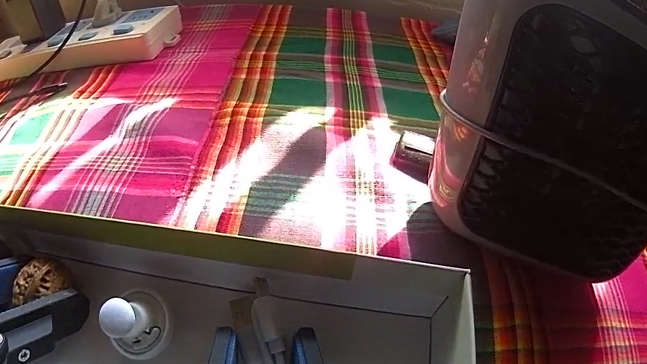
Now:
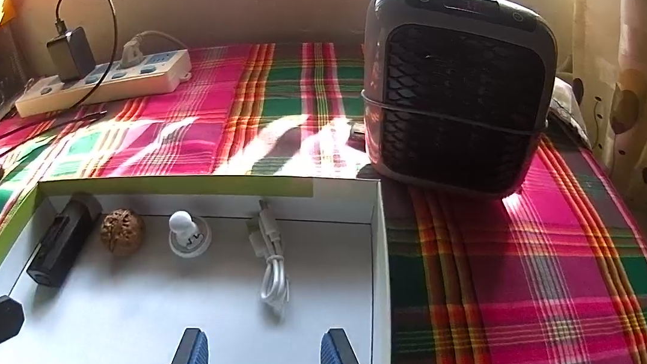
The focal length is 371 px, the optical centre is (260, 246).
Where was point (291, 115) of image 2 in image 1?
[312, 107]
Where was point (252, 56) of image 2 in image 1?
[262, 18]
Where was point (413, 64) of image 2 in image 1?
[552, 75]
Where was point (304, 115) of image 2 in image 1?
[330, 108]
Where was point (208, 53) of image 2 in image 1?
[206, 11]
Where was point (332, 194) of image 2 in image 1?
[383, 279]
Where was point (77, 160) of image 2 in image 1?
[18, 154]
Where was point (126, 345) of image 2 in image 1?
out of view
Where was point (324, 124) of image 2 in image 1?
[358, 127]
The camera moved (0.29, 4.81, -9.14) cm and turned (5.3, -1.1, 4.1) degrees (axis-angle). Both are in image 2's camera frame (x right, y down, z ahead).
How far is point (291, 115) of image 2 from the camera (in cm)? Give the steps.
Match in image 1: (312, 107)
Lens distortion: too large to triangulate
Depth by eye ≈ 31.5 cm
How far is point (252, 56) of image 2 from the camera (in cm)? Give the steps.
Match in image 1: (262, 18)
Lens distortion: too large to triangulate
Depth by eye ≈ 42.2 cm
